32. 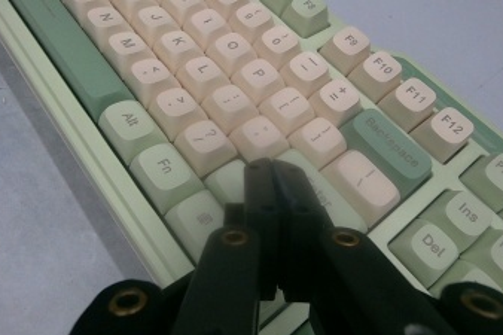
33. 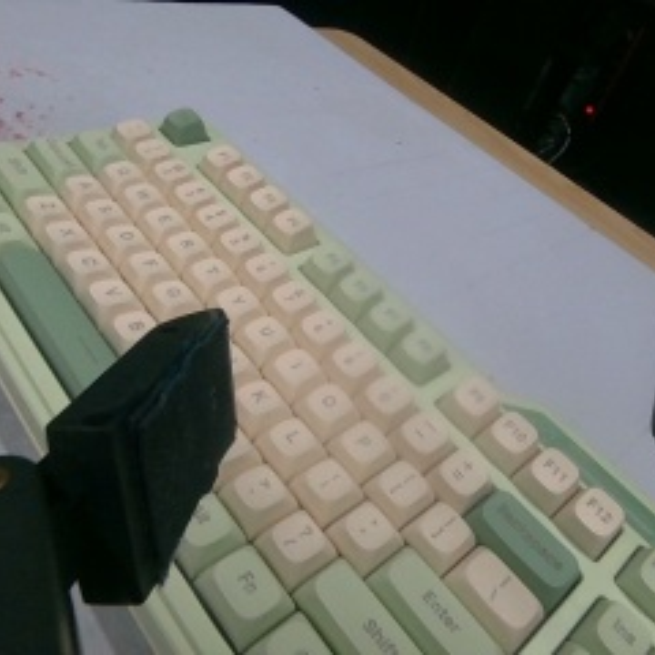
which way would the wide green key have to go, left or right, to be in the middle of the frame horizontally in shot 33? left
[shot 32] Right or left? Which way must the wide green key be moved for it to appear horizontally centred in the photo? left
